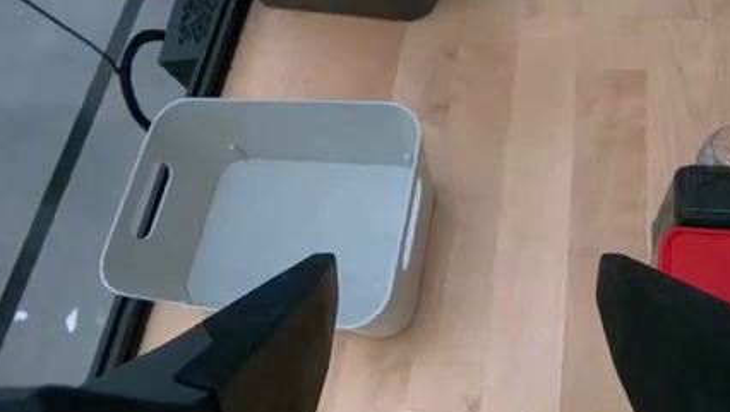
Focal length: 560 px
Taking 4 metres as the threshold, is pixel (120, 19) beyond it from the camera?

Nope.

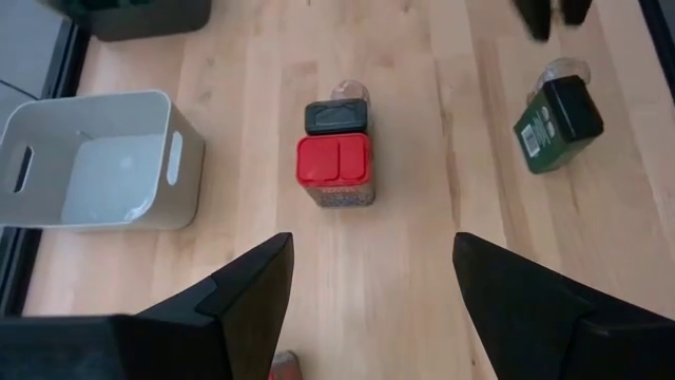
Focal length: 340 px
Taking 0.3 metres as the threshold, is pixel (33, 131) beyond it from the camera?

Yep.

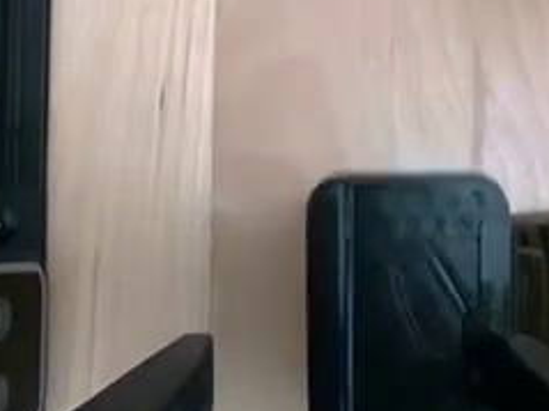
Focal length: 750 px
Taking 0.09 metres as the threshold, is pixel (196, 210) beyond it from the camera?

Yep.

